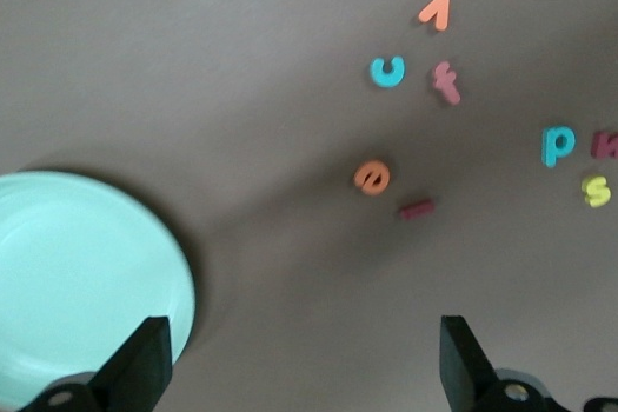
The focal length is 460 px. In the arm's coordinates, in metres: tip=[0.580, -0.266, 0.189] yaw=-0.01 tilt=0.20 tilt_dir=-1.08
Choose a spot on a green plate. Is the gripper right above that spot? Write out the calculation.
Green plate: at (66, 263)
Going straight down, the gripper lands at: (297, 168)
Error right in the image ~ -0.179 m
Error up in the image ~ -0.064 m
Image right, in the arm's axes = (cos(yaw), sin(yaw)) = (cos(-0.01), sin(-0.01)) = (1.000, -0.010)
Image up, in the arm's axes = (-sin(yaw), cos(yaw)) = (0.010, 1.000)
Move = error right * image right + error up * image up = -0.179 * (1.000, -0.010) + (-0.064) * (0.010, 1.000) = (-0.180, -0.062) m
Goal = tip + move = (0.580, -0.266) + (-0.180, -0.062) = (0.400, -0.328) m
Length of the move = sqrt((-0.180)**2 + (-0.062)**2) = 0.190 m
Lined up (within 0.02 m)? 0.190 >= 0.02, so no
